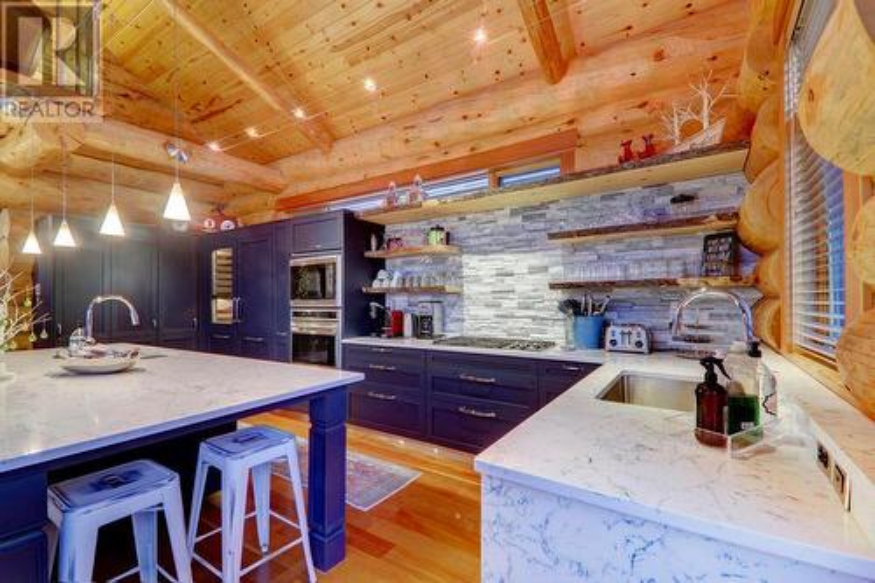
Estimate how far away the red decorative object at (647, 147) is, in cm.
254.1
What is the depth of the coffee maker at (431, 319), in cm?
379.9
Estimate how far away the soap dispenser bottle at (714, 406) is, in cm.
104.0
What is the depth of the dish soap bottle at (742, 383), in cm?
117.0
